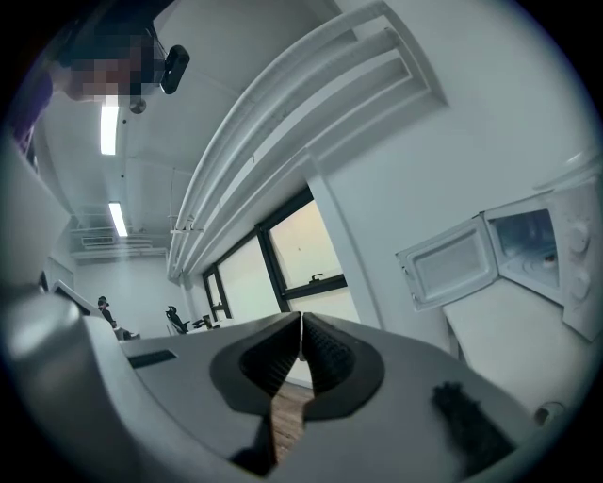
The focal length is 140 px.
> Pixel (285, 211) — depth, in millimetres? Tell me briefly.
Measured from the camera, pixel (285, 211) is 1418 mm away.
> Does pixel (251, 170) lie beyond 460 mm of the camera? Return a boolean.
True
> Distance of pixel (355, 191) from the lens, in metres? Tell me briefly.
Measured from the camera, pixel (355, 191) is 0.782 m away.
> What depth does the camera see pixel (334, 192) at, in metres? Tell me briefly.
Along the camera's viewing axis, pixel (334, 192) is 0.862 m out.
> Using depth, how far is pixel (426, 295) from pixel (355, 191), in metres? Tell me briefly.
The Euclidean distance from pixel (426, 295) to pixel (355, 191) measures 0.633 m.
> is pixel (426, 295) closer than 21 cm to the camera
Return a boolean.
False
